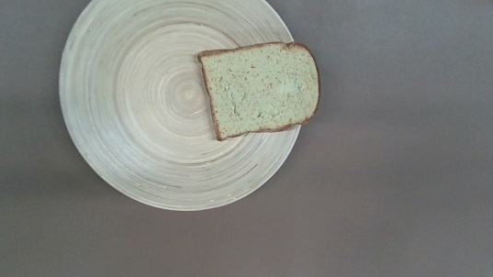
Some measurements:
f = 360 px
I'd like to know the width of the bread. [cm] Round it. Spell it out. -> Fourteen centimetres
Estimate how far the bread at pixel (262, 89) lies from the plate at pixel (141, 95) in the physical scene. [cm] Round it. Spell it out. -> Sixteen centimetres
